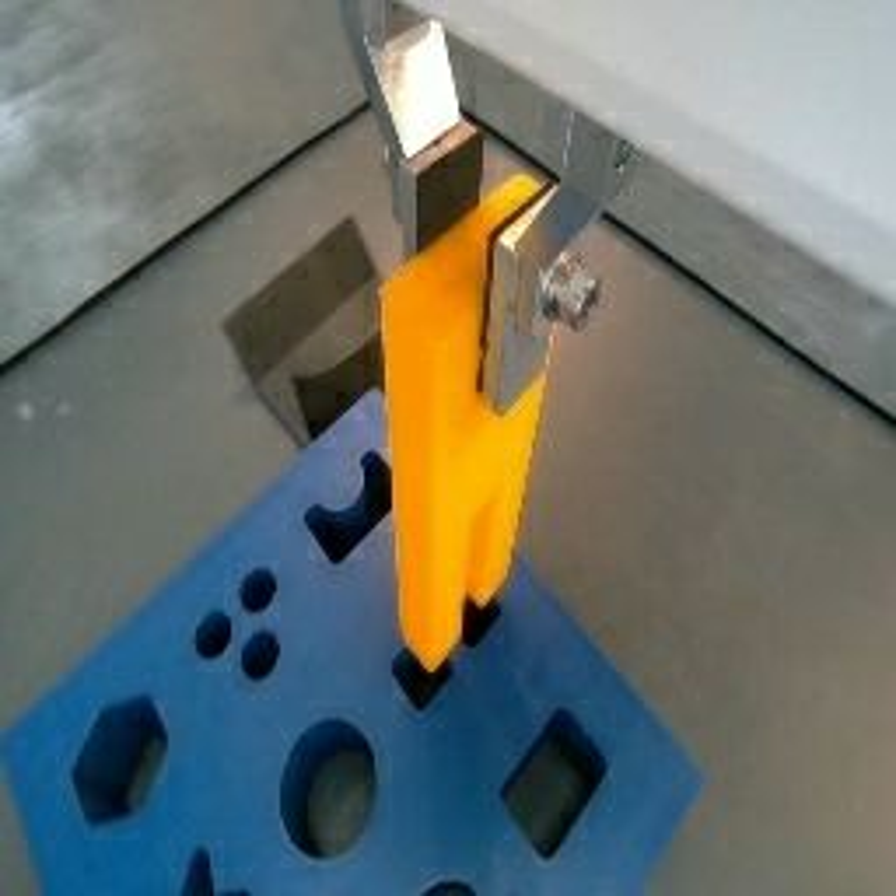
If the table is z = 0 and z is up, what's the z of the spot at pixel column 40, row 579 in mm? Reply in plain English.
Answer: It's 0 mm up.
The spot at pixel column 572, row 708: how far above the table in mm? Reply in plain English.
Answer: It's 49 mm up.
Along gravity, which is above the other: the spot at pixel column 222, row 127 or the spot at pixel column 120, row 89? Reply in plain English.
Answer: It's the spot at pixel column 120, row 89.
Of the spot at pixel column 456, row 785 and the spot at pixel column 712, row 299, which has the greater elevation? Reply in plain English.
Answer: The spot at pixel column 456, row 785 is higher.
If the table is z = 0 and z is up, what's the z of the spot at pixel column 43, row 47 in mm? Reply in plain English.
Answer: It's 112 mm up.
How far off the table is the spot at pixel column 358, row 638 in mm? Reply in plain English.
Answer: Its height is 49 mm.
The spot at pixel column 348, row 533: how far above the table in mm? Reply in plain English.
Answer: It's 30 mm up.
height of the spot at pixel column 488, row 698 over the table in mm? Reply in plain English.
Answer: It's 49 mm up.
